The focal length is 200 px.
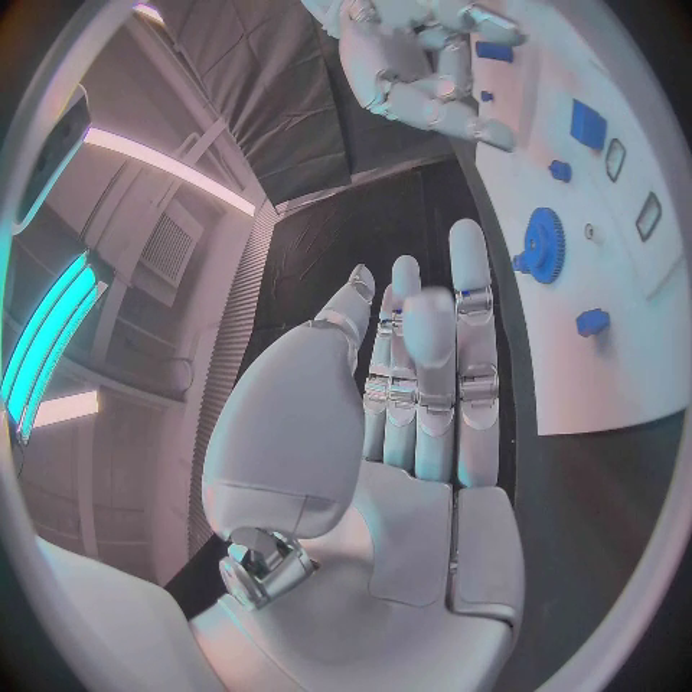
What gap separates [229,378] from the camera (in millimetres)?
1122

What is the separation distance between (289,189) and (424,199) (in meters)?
0.928

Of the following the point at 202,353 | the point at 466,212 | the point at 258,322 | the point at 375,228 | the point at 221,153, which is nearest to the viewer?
the point at 466,212

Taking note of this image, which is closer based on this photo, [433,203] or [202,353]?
[433,203]

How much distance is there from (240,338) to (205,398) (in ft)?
1.654

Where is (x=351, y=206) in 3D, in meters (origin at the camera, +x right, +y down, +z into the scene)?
(0.009, -0.666, 1.051)

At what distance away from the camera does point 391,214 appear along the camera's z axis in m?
0.908

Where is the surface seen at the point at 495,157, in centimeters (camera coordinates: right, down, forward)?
(22.5, -23.5, 20.0)

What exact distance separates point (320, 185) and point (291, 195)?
23.3cm

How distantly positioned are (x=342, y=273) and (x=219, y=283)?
1.331m

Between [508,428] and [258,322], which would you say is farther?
[258,322]

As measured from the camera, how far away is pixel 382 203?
956mm

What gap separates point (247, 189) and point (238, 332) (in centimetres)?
181.7

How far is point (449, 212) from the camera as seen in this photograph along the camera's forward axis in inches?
30.50

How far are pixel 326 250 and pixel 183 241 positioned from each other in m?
1.739

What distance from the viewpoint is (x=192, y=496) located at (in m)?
1.021

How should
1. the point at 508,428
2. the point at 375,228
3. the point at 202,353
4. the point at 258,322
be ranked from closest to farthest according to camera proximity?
the point at 508,428 < the point at 375,228 < the point at 258,322 < the point at 202,353

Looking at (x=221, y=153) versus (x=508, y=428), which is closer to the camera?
(x=508, y=428)

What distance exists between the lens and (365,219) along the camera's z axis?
970 millimetres

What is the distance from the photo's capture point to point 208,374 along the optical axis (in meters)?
1.276

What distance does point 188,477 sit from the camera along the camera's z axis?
1.103m

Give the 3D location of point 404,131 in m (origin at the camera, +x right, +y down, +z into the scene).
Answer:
(0.322, -1.017, 0.867)

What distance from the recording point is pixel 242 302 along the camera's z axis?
1.283 meters
